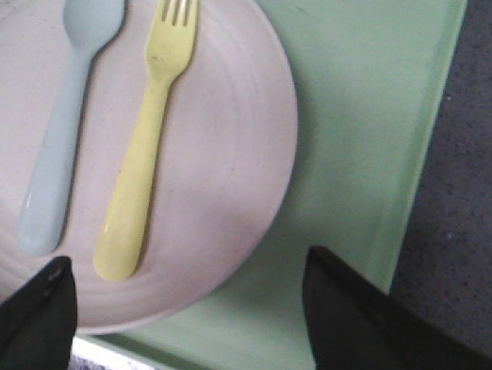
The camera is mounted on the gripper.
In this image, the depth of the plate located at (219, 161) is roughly 0.250 m.
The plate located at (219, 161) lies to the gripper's right.
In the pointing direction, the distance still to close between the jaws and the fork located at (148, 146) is 0.135 m.
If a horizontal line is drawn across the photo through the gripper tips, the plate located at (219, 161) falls above it.
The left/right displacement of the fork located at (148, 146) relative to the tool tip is 0.025 m to the left.
